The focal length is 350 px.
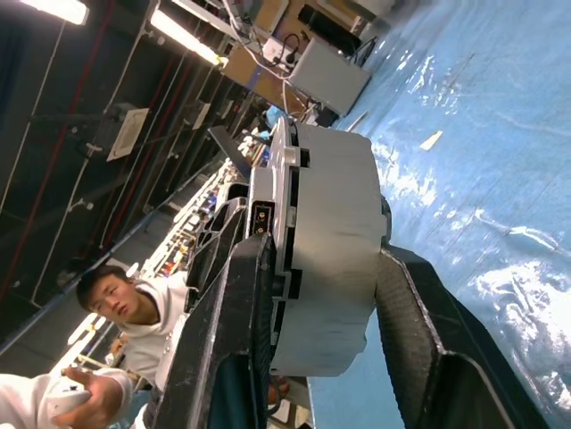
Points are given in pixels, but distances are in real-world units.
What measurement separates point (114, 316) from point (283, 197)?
112.1 centimetres

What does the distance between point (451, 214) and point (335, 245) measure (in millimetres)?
228

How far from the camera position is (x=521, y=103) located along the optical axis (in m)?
0.28

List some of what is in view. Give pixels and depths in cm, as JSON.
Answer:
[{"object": "person", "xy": [135, 308], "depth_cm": 105.8}]

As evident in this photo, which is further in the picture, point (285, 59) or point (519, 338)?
point (285, 59)

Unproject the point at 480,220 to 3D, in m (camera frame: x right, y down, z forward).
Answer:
(0.142, 0.003, 0.248)

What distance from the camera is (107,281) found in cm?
104.5

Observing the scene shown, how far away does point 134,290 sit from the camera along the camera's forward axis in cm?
106.8

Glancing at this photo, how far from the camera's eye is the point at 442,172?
32.7cm

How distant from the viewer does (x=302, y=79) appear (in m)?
0.84

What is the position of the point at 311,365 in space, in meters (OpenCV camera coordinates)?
(0.010, 0.048, 0.112)

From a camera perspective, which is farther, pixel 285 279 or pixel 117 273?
pixel 117 273

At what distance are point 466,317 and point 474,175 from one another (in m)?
0.25

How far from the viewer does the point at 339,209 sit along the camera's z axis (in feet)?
0.30

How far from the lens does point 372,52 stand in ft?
3.19

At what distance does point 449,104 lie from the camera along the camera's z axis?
1.271 feet

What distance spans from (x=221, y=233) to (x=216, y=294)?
0.07 meters

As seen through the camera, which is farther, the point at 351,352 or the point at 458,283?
the point at 458,283
